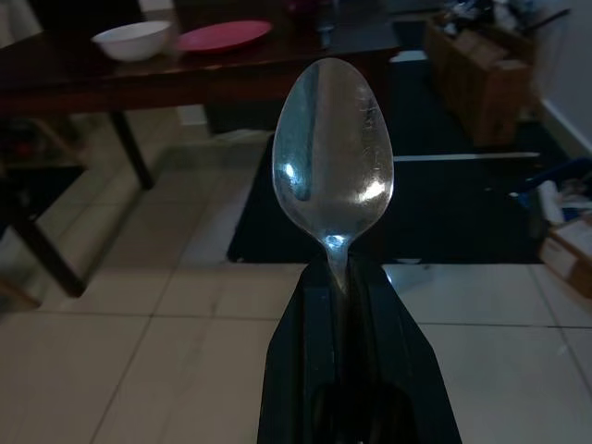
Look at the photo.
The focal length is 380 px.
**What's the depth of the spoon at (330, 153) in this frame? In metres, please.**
Roughly 0.115 m from the viewpoint.

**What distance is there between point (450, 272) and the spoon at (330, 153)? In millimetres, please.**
Just about 1050 mm.

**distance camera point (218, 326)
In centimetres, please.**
Roughly 101.6 cm.

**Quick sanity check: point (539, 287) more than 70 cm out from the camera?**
Yes

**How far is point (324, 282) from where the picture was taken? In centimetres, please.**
Around 8.4 cm.

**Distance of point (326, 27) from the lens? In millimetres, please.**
About 758 mm.

